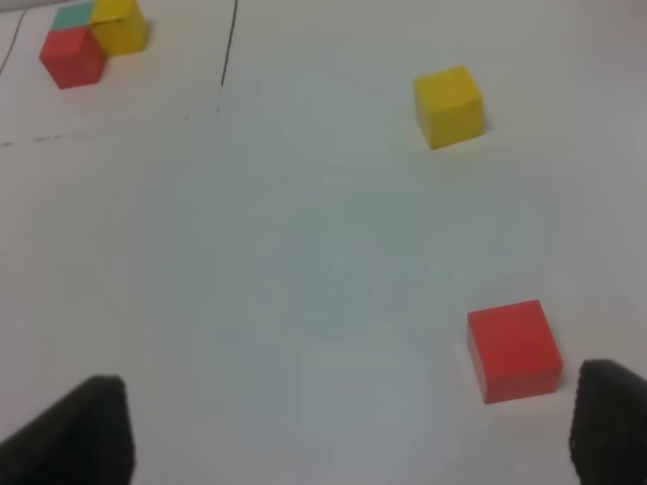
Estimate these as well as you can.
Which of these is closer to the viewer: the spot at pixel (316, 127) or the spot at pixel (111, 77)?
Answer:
the spot at pixel (316, 127)
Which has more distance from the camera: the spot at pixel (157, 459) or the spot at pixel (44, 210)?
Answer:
the spot at pixel (44, 210)
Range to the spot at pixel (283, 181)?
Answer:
44.5 cm
